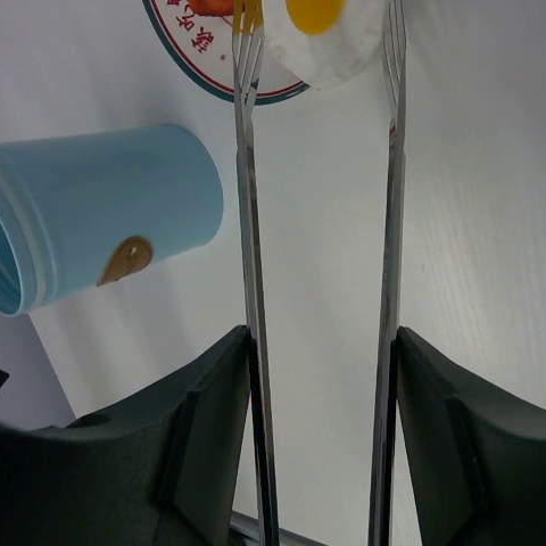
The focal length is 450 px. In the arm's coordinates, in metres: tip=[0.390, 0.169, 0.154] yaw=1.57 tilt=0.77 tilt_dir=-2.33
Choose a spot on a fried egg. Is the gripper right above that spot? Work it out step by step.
Fried egg: at (324, 40)
Spot straight below the gripper: (464, 237)
Gap right in the picture ~ -0.073 m
Gap up in the picture ~ 0.103 m
Picture right, in the arm's axes = (cos(yaw), sin(yaw)) = (cos(1.57), sin(1.57)) = (0.001, 1.000)
Picture up, in the arm's axes = (-sin(yaw), cos(yaw)) = (-1.000, 0.001)
Move = gap right * picture right + gap up * picture up = -0.073 * (0.001, 1.000) + 0.103 * (-1.000, 0.001) = (-0.103, -0.073) m
Target = tip + move = (0.390, 0.169) + (-0.103, -0.073) = (0.287, 0.096) m
Distance to move = sqrt((-0.103)**2 + (-0.073)**2) = 0.126 m
Lined up (within 0.02 m)? 0.126 >= 0.02, so no
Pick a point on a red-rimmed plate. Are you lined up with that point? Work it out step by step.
Red-rimmed plate: at (198, 42)
Spot straight below the gripper: (464, 237)
Gap right in the picture ~ -0.186 m
Gap up in the picture ~ 0.112 m
Picture right, in the arm's axes = (cos(yaw), sin(yaw)) = (cos(1.57), sin(1.57)) = (0.001, 1.000)
Picture up, in the arm's axes = (-sin(yaw), cos(yaw)) = (-1.000, 0.001)
Move = gap right * picture right + gap up * picture up = -0.186 * (0.001, 1.000) + 0.112 * (-1.000, 0.001) = (-0.112, -0.186) m
Target = tip + move = (0.390, 0.169) + (-0.112, -0.186) = (0.278, -0.017) m
Distance to move = sqrt((-0.112)**2 + (-0.186)**2) = 0.217 m
Lined up (within 0.02 m)? 0.217 >= 0.02, so no
